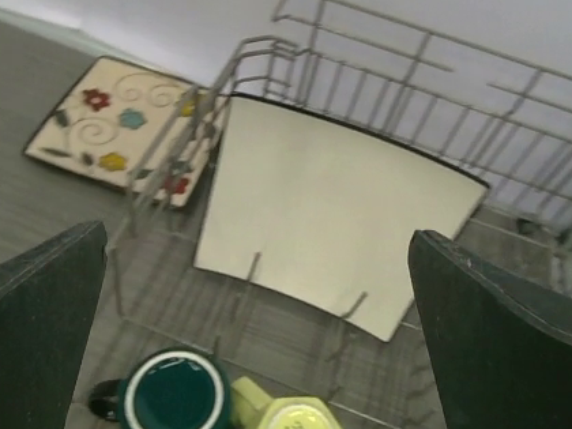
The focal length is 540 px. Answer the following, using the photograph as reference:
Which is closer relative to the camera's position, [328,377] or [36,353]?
[36,353]

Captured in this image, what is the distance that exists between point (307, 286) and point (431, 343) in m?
0.404

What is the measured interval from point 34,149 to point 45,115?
77 mm

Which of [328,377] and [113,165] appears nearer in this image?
[328,377]

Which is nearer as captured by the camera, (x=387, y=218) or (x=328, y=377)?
(x=387, y=218)

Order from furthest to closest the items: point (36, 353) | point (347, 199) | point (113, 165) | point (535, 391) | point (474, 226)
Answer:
point (474, 226), point (113, 165), point (347, 199), point (36, 353), point (535, 391)

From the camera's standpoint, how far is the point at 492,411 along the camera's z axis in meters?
0.098

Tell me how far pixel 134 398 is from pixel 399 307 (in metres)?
0.256

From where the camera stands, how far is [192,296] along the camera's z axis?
0.578 m

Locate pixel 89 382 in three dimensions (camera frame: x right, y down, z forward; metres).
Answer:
(-0.185, 0.157, 0.504)

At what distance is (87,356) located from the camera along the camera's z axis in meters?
0.518

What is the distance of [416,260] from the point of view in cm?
14.5

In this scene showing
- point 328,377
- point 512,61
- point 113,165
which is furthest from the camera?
point 113,165

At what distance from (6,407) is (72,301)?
0.033m

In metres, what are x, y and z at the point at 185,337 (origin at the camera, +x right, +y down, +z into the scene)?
(-0.103, 0.124, 0.551)

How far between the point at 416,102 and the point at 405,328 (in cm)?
26.6

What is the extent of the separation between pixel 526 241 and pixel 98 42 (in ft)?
2.191

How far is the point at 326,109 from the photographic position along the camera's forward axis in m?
0.688

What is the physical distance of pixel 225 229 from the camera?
0.511 m

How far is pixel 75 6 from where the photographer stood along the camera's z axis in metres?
0.760

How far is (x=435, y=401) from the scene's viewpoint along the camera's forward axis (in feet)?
1.829

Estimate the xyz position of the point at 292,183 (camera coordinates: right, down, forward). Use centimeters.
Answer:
(0.5, -2.7, 45.4)

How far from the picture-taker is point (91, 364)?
51.5 centimetres
